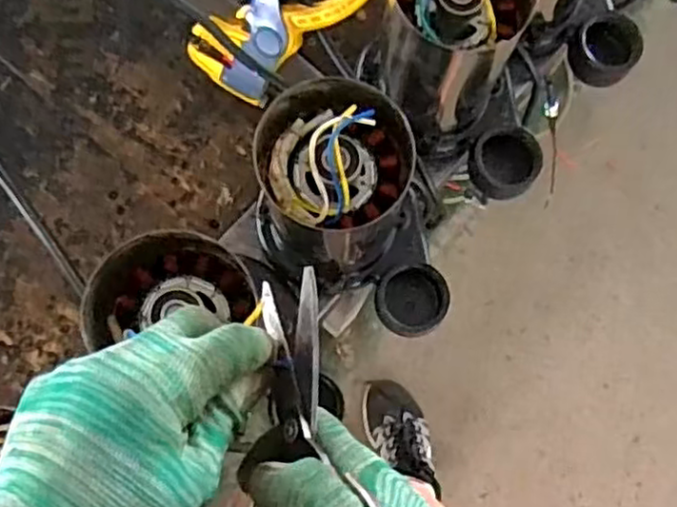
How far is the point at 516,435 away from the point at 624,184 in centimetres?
54.9

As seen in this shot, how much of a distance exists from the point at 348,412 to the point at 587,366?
1.560ft

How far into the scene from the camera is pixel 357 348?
133.3cm

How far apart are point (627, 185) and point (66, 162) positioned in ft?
3.74

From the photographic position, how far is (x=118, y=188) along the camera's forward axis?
1.913 ft

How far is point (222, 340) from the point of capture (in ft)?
1.07

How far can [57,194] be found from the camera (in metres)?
0.58

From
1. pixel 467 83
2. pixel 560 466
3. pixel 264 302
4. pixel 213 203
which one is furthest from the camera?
pixel 560 466

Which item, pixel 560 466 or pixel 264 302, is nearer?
pixel 264 302

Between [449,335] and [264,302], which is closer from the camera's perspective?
[264,302]

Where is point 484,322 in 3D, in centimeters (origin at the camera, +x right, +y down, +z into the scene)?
(28.4, 13.6, 135.8)

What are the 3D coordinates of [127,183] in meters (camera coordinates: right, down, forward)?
(-0.165, -0.055, 0.584)

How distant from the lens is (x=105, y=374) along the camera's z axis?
0.31 metres

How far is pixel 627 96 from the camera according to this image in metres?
1.42

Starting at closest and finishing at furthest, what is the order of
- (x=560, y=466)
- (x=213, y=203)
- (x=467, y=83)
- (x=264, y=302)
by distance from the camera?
(x=264, y=302) < (x=467, y=83) < (x=213, y=203) < (x=560, y=466)

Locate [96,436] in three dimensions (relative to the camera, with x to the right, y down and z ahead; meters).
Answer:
(-0.096, 0.074, 0.292)

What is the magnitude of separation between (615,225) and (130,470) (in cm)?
127.5

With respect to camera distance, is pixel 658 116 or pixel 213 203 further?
pixel 658 116

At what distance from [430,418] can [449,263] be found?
30.1 centimetres

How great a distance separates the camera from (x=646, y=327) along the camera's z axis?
1.35 meters

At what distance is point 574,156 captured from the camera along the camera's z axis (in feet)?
4.60

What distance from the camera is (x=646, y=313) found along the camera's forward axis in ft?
4.44

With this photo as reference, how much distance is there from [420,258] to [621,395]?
968 mm
